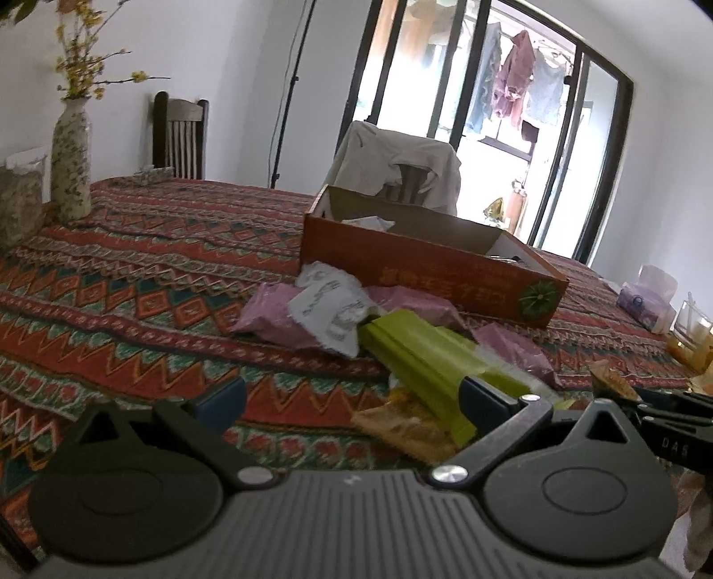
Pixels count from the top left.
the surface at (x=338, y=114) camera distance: 182.9 cm.
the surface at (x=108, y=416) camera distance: 6.9 cm.
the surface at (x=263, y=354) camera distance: 23.8 cm.
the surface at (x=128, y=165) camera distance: 67.7 cm.
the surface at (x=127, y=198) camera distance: 50.1 cm.
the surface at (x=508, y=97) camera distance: 259.3 cm.
